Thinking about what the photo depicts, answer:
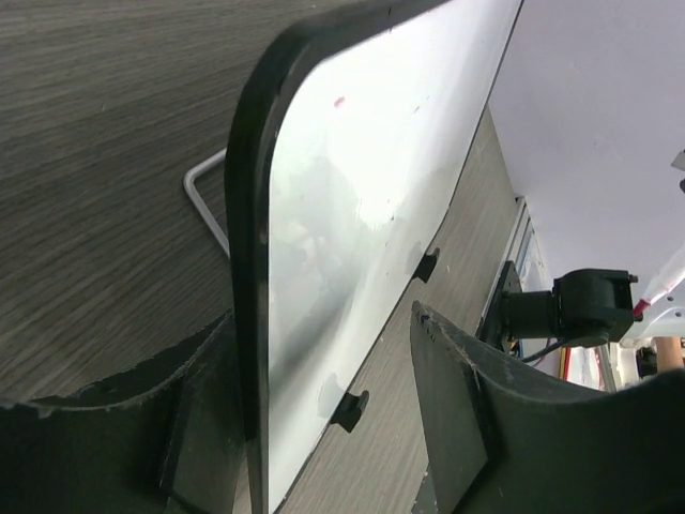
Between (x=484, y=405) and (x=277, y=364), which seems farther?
(x=277, y=364)

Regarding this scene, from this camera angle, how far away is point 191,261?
20.3cm

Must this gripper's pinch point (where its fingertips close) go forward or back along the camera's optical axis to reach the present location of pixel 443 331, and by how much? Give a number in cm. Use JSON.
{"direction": "back", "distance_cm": 4.2}

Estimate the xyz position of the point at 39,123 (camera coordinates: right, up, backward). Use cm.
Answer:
(-11.6, 5.2, -15.9)

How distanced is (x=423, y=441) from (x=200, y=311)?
0.248m

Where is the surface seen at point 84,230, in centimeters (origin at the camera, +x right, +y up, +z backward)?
(-10.4, 1.1, -16.6)

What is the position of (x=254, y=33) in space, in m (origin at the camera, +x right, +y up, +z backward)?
(-0.056, 0.141, -0.261)

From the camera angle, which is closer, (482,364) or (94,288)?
(482,364)

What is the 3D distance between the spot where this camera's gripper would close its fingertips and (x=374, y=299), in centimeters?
6.1

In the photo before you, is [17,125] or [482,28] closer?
[17,125]

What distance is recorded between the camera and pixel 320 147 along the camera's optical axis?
7.9cm

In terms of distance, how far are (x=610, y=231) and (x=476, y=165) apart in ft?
1.155

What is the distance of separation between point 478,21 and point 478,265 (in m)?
0.401

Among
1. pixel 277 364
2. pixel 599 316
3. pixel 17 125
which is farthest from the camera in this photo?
pixel 599 316

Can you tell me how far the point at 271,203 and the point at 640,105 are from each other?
758 mm

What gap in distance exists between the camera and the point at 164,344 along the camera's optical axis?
18.7 centimetres

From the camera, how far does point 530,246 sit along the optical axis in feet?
2.547

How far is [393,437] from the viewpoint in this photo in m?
0.325

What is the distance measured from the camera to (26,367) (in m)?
0.145

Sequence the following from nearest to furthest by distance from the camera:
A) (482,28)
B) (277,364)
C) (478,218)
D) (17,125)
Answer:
(277,364) < (17,125) < (482,28) < (478,218)

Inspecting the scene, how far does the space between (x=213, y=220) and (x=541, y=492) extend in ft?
0.627

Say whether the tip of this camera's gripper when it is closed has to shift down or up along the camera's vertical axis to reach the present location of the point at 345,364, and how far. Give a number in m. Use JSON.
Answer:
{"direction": "down", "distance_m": 0.034}

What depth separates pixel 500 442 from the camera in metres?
0.066

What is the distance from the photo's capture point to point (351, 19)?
0.073 meters

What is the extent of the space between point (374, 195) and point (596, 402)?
94mm

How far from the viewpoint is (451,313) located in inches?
17.53

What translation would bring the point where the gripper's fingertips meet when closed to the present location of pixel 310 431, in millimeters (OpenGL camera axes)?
(-12, -61, -44)
